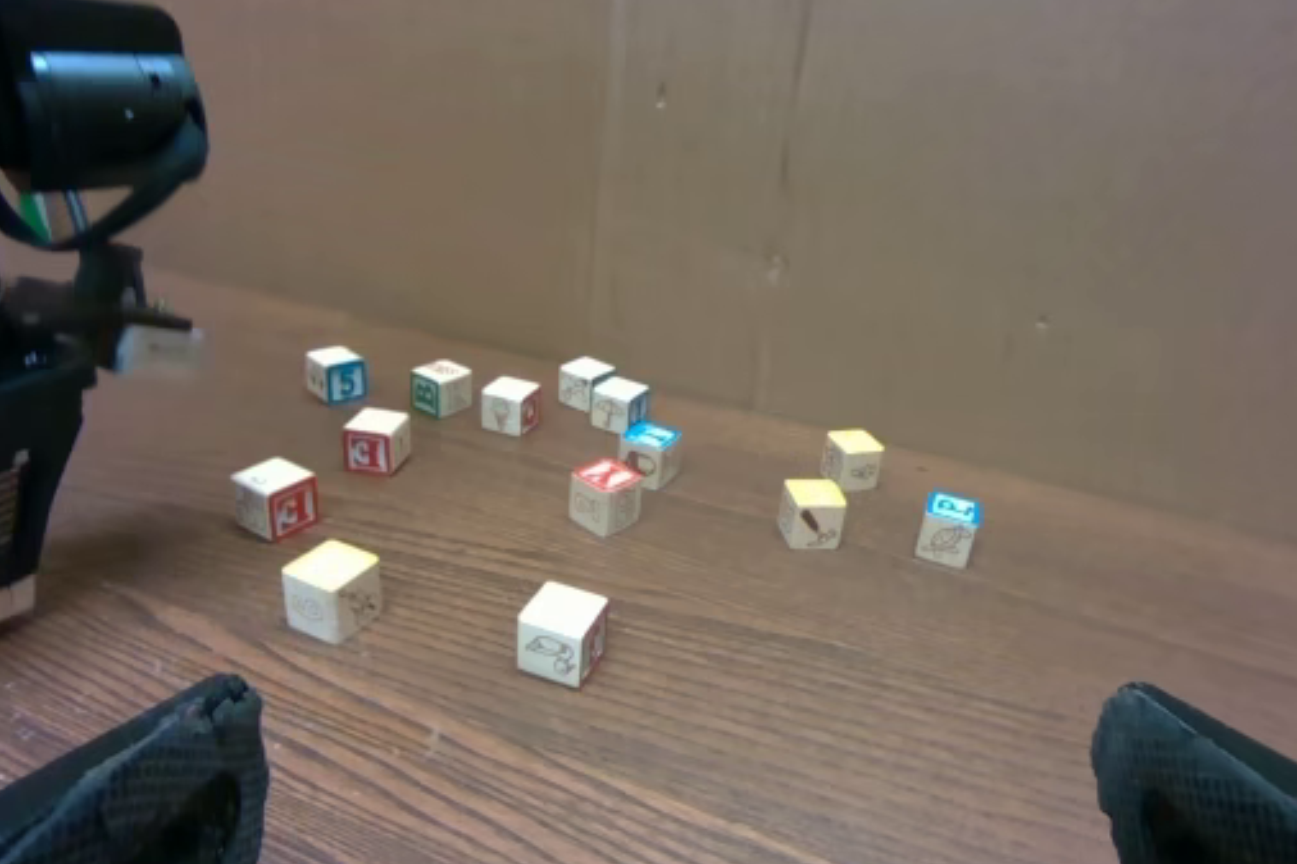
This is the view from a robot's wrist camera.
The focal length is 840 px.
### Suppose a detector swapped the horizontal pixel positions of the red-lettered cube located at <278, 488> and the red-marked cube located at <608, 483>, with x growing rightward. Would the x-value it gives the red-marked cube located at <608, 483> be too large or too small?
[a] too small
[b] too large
[a]

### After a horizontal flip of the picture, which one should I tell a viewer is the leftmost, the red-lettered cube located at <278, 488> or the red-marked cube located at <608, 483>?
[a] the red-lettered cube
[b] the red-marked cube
[b]

